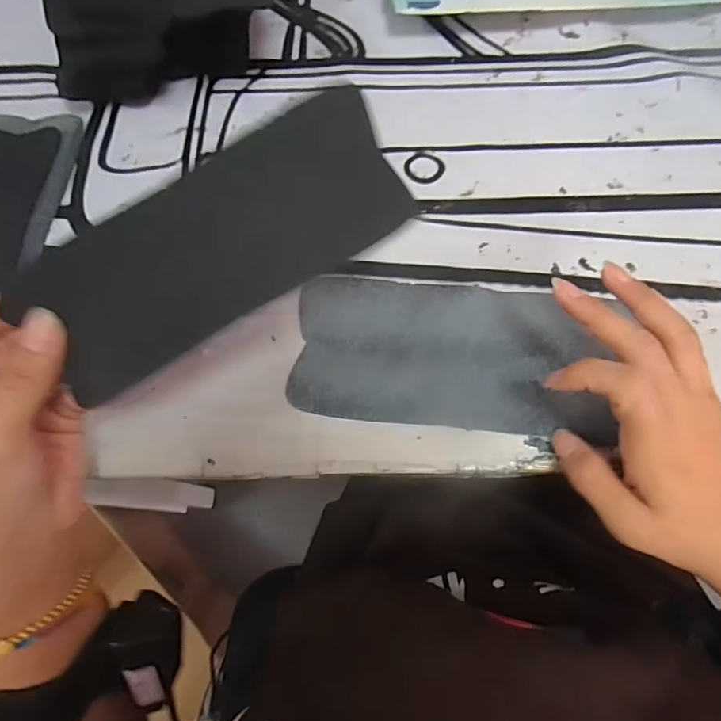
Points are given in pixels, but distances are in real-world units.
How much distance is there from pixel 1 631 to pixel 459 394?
10.36 inches

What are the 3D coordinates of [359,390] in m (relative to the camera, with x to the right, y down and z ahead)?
(0.001, 0.018, 0.300)

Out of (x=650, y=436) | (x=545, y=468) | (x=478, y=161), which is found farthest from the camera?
(x=478, y=161)

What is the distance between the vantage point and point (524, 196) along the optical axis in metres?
0.34

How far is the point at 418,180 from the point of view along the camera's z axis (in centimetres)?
35.3

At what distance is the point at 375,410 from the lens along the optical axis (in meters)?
0.30

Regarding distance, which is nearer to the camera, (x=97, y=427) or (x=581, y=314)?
(x=581, y=314)

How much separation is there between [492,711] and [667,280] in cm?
27.7

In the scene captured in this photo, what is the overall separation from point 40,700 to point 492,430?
0.28 metres

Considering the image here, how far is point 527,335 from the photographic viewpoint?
30.4cm

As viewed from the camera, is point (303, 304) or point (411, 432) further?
point (303, 304)

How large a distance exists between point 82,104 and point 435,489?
0.47 metres

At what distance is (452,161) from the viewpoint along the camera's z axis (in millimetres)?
358

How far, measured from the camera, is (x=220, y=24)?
37.1cm

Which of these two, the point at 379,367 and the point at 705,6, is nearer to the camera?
the point at 379,367

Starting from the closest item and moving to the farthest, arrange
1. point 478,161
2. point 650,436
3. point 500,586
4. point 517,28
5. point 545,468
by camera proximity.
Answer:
point 650,436 → point 545,468 → point 500,586 → point 478,161 → point 517,28

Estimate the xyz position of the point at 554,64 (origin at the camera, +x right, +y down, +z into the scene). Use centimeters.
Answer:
(16.4, -24.9, 38.2)

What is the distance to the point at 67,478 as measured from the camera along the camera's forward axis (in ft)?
0.85

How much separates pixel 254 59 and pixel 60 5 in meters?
0.14

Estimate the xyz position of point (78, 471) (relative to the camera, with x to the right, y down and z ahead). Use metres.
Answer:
(-0.152, 0.060, 0.270)

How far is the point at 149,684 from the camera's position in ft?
0.94

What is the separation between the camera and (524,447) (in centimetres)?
28.2

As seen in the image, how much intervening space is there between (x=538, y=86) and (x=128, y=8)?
1.026 feet
